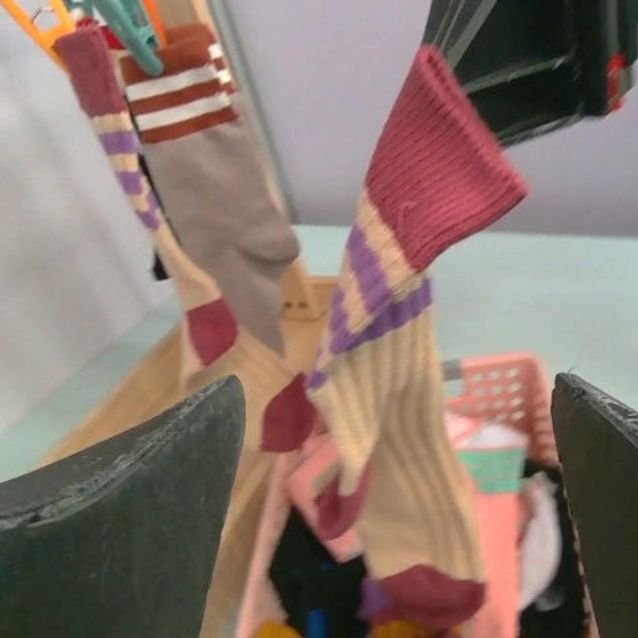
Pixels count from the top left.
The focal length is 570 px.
- If I want a cropped picture showing the striped sock at (445, 186) without the orange clip at (43, 36), should I cut from the right or left side?
- Left.
- Which way, left or right, should the view swing so the shot moves off the striped sock at (445, 186) and onto the orange clip at (43, 36)?
- Left.
- Should the photographer's focus distance for the striped sock at (445, 186) be set nearer or farther compared with that for the orange clip at (43, 36)?
- Nearer.
